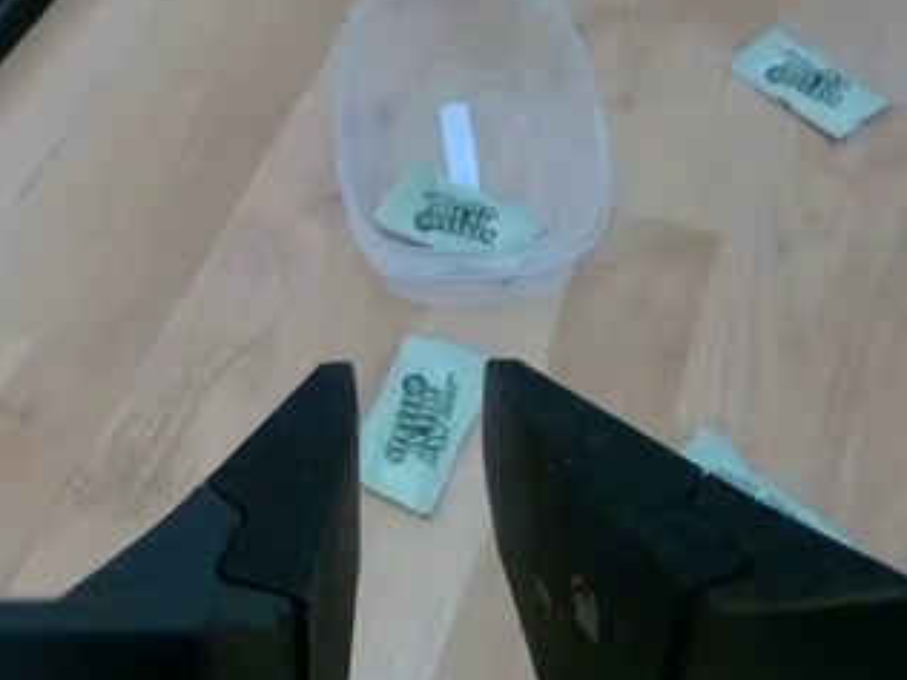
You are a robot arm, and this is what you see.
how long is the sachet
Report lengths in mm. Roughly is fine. Based on the photo, the length of the sachet is estimated at 60 millimeters.
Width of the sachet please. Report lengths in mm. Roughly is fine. For the sachet, the width is 32 millimeters.
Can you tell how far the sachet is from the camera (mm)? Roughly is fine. From where the picture was taken, the sachet is about 323 millimeters away.
